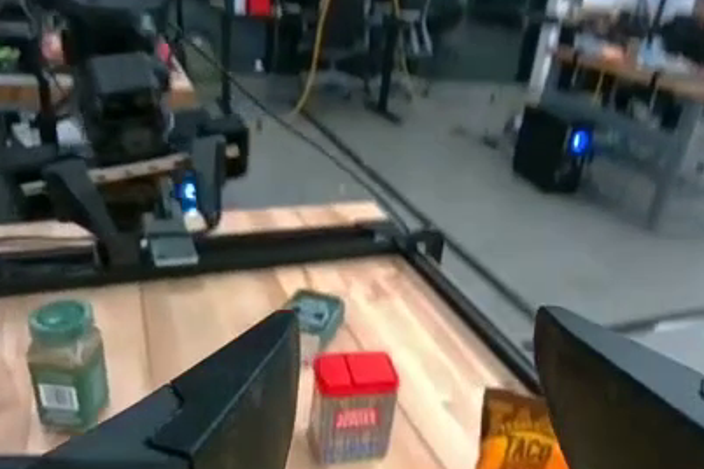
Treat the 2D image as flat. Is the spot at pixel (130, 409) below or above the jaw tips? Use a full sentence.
The spot at pixel (130, 409) appears below the jaw tips in the 2D image.
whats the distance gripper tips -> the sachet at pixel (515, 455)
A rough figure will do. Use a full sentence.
Measured at the fingertips, my distance to the sachet at pixel (515, 455) is 34cm.
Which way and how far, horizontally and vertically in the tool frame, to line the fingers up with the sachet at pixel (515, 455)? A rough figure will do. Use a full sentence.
To line the gripper up with the sachet at pixel (515, 455) in its own frame, it should move 9cm to the right and 23cm down.
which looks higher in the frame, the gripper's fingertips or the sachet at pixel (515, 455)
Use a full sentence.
The gripper's fingertips are higher in the frame.
